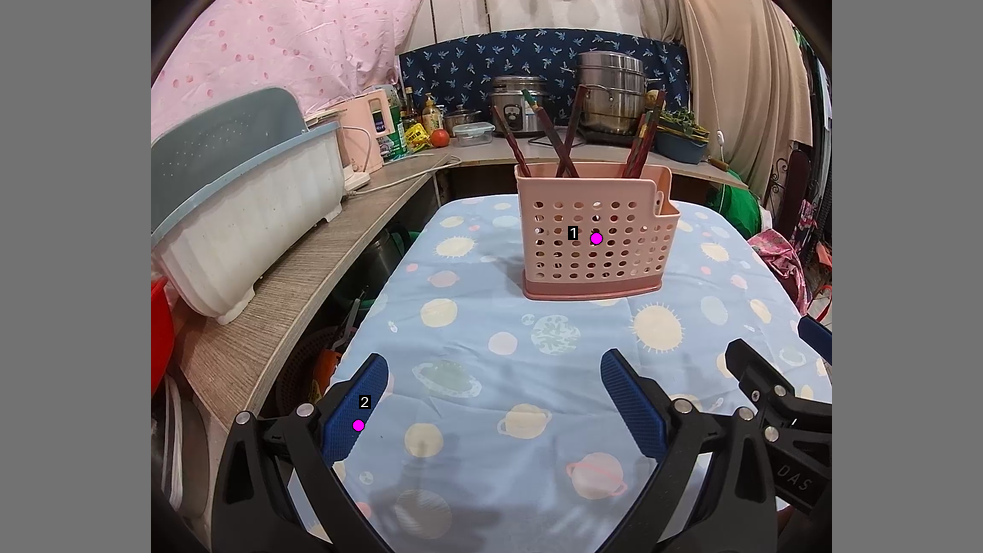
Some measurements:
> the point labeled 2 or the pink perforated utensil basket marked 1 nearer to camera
The point labeled 2
